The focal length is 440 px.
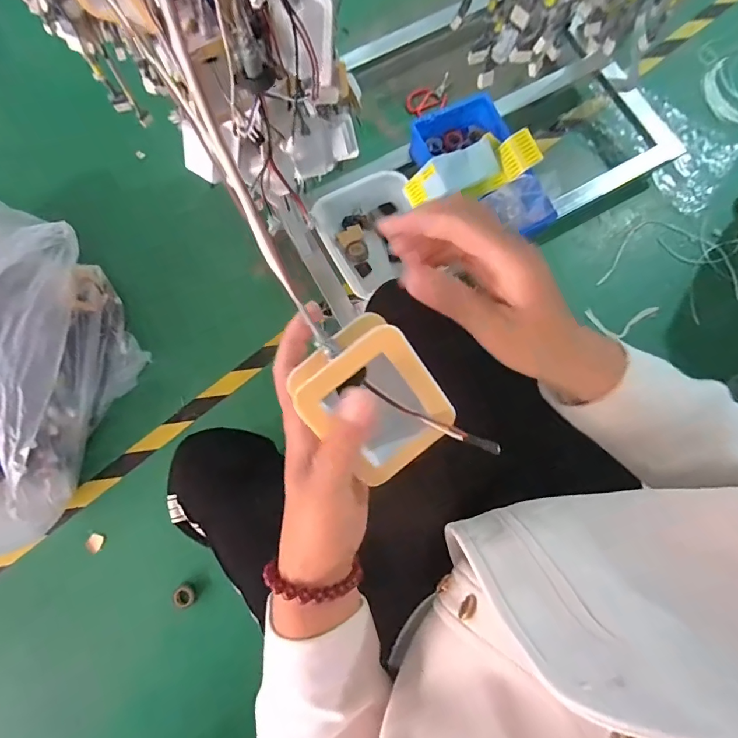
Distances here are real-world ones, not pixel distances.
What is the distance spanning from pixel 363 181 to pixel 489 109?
0.328 m

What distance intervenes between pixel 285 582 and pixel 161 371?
3.139ft

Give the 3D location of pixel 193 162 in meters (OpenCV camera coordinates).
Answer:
(-0.195, -0.229, 0.494)

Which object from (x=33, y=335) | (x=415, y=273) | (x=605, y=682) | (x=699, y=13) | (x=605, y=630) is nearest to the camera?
(x=605, y=682)

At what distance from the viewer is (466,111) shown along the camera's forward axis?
3.547ft

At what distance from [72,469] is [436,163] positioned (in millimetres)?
1060

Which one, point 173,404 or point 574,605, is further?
point 173,404

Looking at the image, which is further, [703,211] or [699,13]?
[699,13]

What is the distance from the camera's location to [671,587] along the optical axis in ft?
0.662

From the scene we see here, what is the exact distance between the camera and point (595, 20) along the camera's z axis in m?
0.725

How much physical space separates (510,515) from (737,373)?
120.0 centimetres

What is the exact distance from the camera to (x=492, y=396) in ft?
1.297

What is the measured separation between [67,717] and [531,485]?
1533 mm

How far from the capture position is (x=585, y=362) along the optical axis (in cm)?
28.1

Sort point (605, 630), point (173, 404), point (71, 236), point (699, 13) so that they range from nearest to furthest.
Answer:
1. point (605, 630)
2. point (71, 236)
3. point (173, 404)
4. point (699, 13)

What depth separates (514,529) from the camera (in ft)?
0.850

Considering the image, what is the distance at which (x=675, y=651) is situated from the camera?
17.6cm

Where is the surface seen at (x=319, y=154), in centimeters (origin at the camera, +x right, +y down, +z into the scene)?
(-6.5, -28.1, 58.4)

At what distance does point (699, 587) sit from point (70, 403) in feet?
3.579

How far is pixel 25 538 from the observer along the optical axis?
0.873m

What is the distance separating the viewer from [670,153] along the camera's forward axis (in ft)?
3.603

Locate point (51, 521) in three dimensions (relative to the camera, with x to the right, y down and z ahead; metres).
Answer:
(-0.672, 0.322, 0.939)

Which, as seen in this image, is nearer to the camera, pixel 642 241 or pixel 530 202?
pixel 530 202
